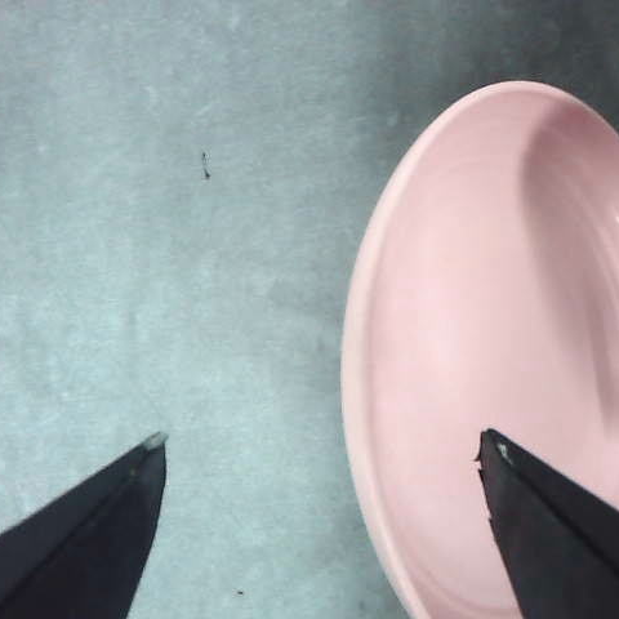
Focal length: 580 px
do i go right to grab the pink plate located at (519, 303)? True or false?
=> true
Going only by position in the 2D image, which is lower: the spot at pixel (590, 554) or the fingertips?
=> the spot at pixel (590, 554)
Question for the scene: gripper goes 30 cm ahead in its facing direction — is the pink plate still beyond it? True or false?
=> false
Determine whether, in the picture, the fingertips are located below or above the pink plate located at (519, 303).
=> below
